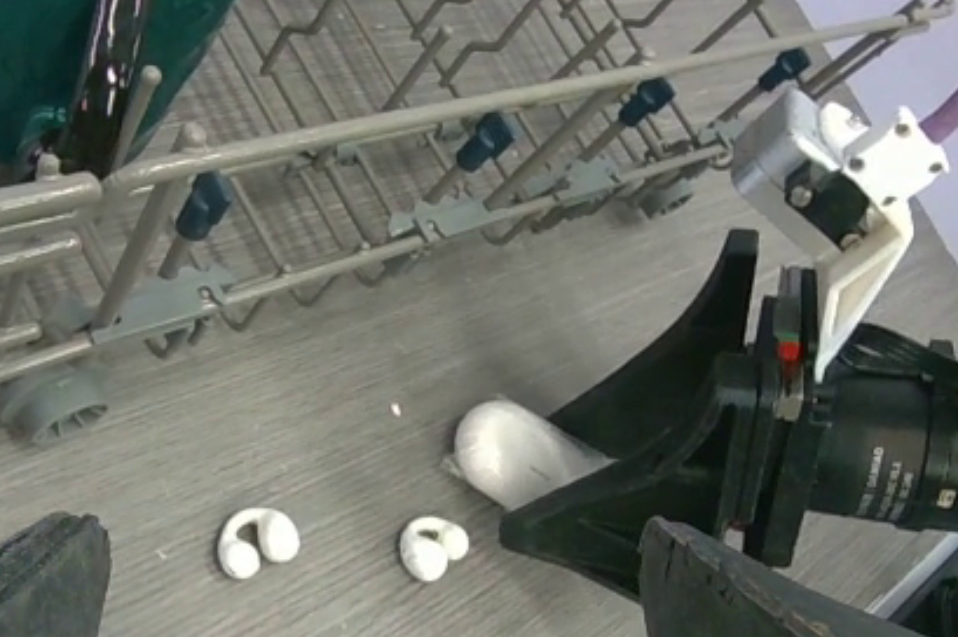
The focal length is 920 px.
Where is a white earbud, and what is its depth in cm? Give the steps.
Pixel: (279, 539)
Edges: (219, 555), (292, 524)
Size in pixels = sqrt((292 - 219)^2 + (555 - 524)^2) = 79 px
Physical size ≈ 2.6 cm
Distance from the camera = focal length * physical size / size in pixels = 920 * 2.6 / 79 = 30.3 cm
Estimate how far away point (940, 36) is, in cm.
64.6
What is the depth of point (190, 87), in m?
0.38
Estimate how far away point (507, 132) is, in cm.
27.5
